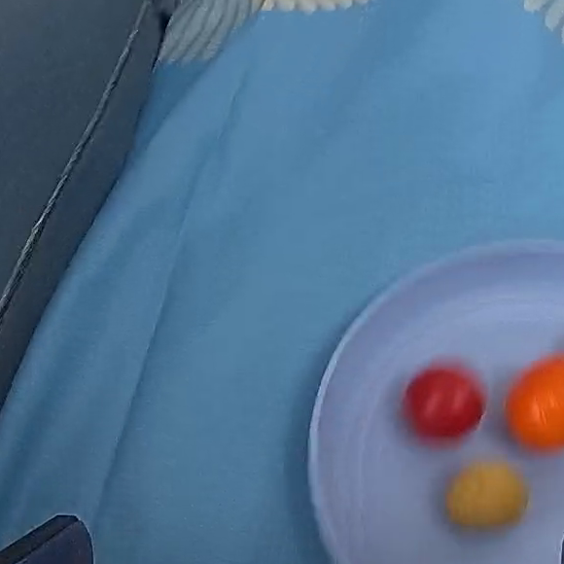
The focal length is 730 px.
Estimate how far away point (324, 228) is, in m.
0.34
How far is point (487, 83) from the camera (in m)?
0.39
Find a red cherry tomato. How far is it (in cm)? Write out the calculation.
Location: (446, 399)
Opposite edges: (408, 420), (479, 384)
Apparent size = sqrt((479 - 408)^2 + (420 - 384)^2) = 80 px
Actual size: about 3.0 cm
Distance from the camera = focal length * actual size / apparent size = 730 * 3.0 / 80 = 27.4 cm
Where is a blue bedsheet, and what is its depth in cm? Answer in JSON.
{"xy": [354, 145], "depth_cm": 36.5}
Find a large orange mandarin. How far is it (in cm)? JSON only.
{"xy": [554, 399], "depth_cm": 25.1}
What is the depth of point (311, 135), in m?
0.37
